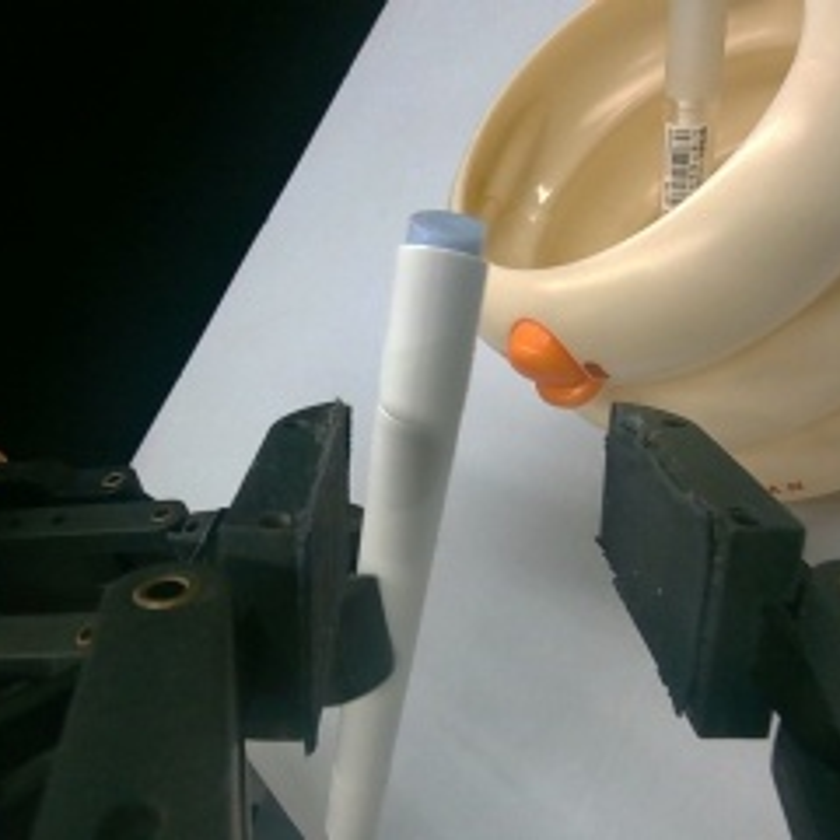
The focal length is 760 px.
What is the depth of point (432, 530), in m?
0.121
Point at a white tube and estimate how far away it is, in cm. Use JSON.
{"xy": [442, 253], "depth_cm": 9.9}
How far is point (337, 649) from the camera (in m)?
0.124
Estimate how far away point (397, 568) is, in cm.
12.3
